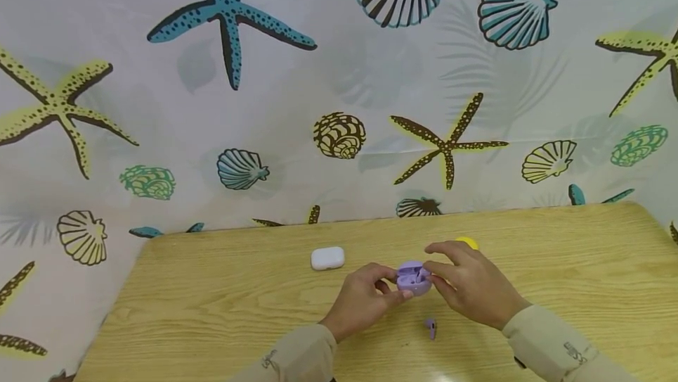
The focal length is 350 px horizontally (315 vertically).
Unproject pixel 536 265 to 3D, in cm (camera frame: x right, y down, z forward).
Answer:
(34.0, 14.2, 57.8)

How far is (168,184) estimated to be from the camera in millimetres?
654

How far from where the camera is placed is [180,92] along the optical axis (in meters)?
0.508

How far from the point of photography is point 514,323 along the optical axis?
1.176 feet

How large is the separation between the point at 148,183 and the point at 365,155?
381mm

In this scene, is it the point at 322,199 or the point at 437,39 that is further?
the point at 322,199

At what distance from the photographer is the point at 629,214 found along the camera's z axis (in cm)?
64.2

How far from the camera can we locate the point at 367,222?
706mm

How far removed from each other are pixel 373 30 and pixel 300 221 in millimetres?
425

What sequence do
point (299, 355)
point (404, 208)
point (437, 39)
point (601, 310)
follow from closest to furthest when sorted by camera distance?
point (299, 355)
point (437, 39)
point (601, 310)
point (404, 208)

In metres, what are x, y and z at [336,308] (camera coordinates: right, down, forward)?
(-0.002, 0.162, 0.446)

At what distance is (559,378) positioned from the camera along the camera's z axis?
32.4 cm

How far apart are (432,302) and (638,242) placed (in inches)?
15.95

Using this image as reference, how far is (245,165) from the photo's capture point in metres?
0.580

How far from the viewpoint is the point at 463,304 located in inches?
15.75

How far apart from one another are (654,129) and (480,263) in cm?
42.3

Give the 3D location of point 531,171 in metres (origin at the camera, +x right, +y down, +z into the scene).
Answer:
(0.349, -0.038, 0.606)

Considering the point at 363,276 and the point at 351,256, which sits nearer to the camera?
the point at 363,276

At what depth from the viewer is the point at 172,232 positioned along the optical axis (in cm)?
74.0

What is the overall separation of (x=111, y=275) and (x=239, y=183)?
275 millimetres

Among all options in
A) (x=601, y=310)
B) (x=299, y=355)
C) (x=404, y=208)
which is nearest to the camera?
(x=299, y=355)

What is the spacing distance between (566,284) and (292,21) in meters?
0.594

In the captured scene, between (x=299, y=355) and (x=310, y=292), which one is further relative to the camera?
(x=310, y=292)
